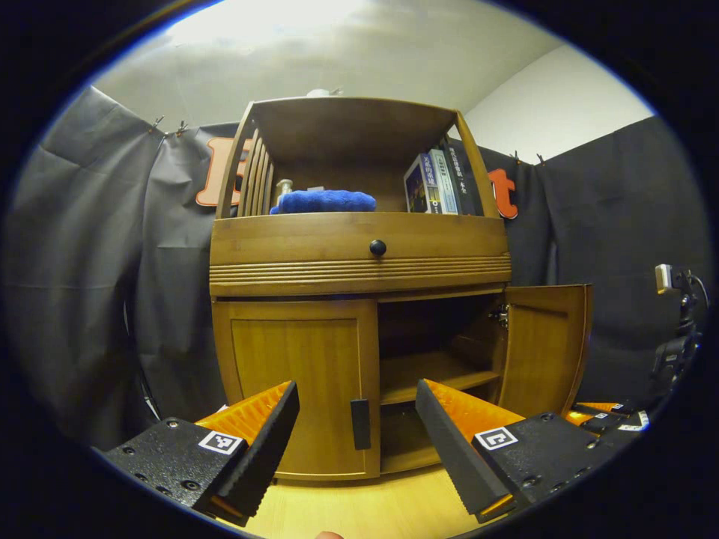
How far away does the spot at pixel 392,242 sit from the point where this was shot? I need it in centimetres. 37.8 centimetres.
How far away does the spot at pixel 514,327 sit from the point where this was shot? I need it in centimetres. 35.4 centimetres.
How far away does the spot at pixel 363,264 sit from the point where this was shot? I need it in centimetres. 36.8 centimetres.
How far away does the spot at pixel 357,248 sit from the point where this was shot? I need it in centimetres. 37.0 centimetres.
How far away does the spot at pixel 431,306 sit from the point where this was shot? I need it in centimetres. 68.5 centimetres.
How far away does the spot at pixel 304,203 sit from the point where this was shot? I need it in centimetres. 39.8 centimetres.
For this image, determine the depth of the spot at pixel 387,260. I need it in centimetres. 37.4 centimetres.
If you measured straight from the spot at pixel 304,203 to the spot at pixel 514,327 with a ruler, what would you get? I need it in centimetres. 45.4 centimetres.
